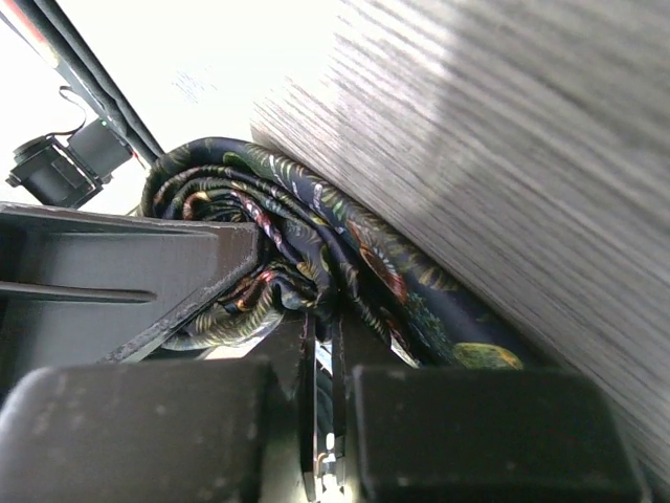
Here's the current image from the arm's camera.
The camera is separated from pixel <386, 182> by 3 inches.
In the real scene, pixel <85, 189> and pixel <386, 182> are separated by 21 inches, point to point.
The z-distance from the camera to pixel <66, 163> is 19 inches.
Judging by eye, pixel <85, 189> is 20 inches from the camera.
Checking pixel <127, 293> against pixel <360, 96>, the farther from the camera turns out to be pixel <127, 293>.
Measured point to point, pixel <632, 374> and pixel <227, 96> are 5 inches apart.
